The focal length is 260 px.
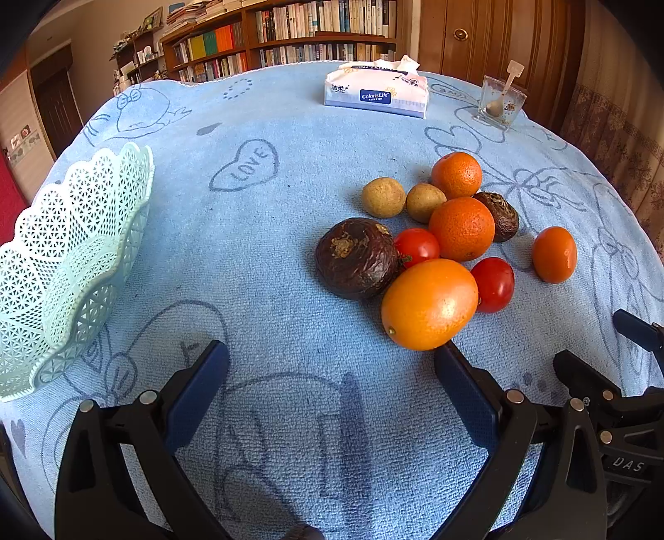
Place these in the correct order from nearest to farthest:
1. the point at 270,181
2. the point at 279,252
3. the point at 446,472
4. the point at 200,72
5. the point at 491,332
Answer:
the point at 446,472 → the point at 491,332 → the point at 279,252 → the point at 270,181 → the point at 200,72

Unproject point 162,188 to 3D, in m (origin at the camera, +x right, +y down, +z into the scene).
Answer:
(-0.151, -0.075, 0.187)

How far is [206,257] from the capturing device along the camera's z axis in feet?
0.464

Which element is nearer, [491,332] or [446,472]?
[446,472]

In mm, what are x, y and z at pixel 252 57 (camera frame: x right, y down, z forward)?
(-439, -1227, 1031)

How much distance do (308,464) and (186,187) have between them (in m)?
0.215

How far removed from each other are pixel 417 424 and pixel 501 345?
0.062 metres

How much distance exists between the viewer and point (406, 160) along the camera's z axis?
0.201 m

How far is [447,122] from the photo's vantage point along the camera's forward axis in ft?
0.841

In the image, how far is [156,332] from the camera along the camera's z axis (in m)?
0.112

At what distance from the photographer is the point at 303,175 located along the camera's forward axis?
0.616 feet

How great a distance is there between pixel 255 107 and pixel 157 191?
0.617ft

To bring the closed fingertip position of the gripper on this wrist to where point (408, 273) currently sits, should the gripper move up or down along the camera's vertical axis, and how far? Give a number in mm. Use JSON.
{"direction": "up", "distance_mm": 34}

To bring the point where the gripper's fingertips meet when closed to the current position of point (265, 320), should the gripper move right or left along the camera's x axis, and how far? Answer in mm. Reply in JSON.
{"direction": "left", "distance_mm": 31}

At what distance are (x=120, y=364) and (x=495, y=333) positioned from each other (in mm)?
204

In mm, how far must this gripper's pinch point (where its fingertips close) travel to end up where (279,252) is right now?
56

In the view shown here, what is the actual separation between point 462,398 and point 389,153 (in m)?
0.201

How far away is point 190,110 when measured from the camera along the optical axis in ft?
1.039

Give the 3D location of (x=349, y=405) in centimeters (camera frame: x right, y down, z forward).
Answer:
(0.8, 5.5, 9.5)

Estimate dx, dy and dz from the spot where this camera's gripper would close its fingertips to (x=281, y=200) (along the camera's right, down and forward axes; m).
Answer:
(-0.033, -0.085, 0.041)

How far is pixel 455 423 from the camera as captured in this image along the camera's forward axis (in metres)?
0.087

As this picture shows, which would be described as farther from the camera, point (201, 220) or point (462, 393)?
point (201, 220)

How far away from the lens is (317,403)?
9.6cm

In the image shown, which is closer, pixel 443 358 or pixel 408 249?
pixel 443 358

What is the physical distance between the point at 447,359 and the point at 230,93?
47.0 centimetres

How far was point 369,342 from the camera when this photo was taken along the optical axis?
11.3 centimetres

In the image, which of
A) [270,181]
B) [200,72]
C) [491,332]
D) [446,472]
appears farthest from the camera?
[200,72]
